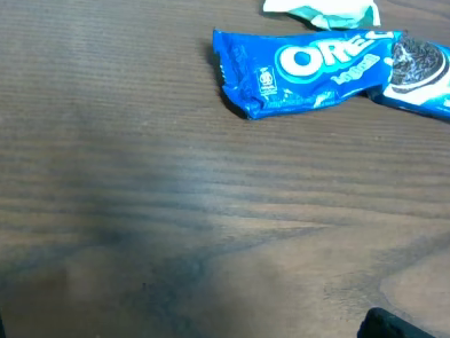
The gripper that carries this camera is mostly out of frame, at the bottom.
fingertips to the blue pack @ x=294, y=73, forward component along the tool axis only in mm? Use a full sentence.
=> For the fingertips to be even with the blue pack @ x=294, y=73, the arm must advance 156 mm.
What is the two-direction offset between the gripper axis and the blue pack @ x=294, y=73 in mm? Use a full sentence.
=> Lining up the fingers on the blue pack @ x=294, y=73 means moving them 68 mm right and 41 mm up.
